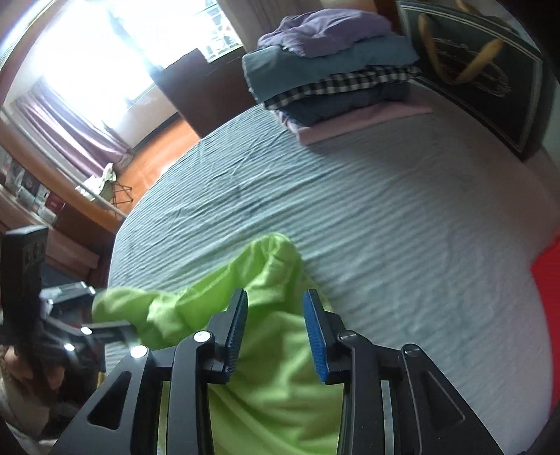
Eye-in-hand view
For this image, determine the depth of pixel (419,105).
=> Approx. 246mm.
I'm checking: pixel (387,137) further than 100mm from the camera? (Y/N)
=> Y.
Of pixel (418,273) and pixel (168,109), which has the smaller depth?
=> Pixel (418,273).
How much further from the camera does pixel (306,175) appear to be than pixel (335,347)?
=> Approx. 189mm.
